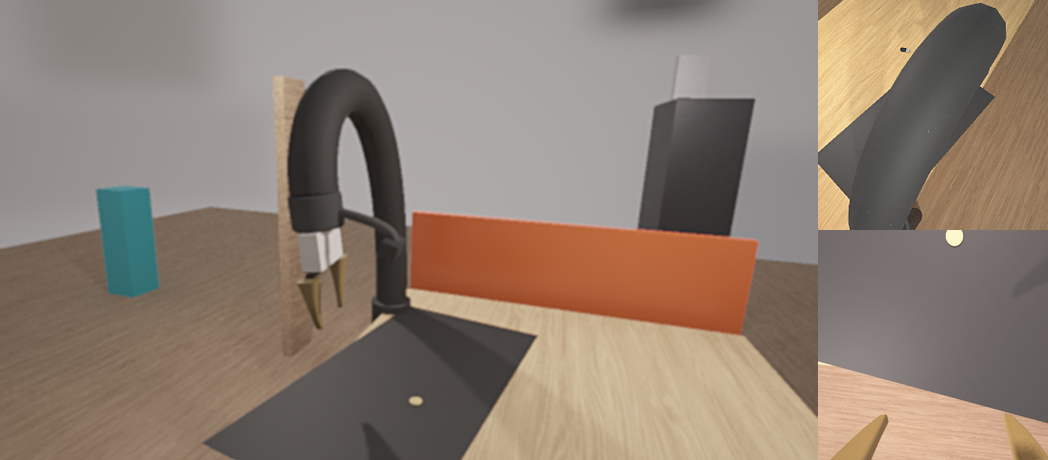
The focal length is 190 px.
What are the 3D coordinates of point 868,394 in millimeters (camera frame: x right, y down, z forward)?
(-370, 293, 1193)

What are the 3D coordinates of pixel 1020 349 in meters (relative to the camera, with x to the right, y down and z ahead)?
(0.110, 0.006, 0.221)

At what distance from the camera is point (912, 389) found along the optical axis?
113.2 cm

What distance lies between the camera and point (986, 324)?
8.61 inches

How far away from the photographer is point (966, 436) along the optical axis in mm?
1185

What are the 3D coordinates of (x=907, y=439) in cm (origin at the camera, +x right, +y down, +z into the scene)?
(-15.7, 61.0, 126.6)

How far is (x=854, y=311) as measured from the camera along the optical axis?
0.243 m

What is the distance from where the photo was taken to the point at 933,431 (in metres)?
1.212

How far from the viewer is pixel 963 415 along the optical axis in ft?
3.726

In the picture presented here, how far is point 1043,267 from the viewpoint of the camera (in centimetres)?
18.7

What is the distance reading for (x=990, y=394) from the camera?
0.249 m

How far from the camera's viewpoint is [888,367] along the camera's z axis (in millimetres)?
261
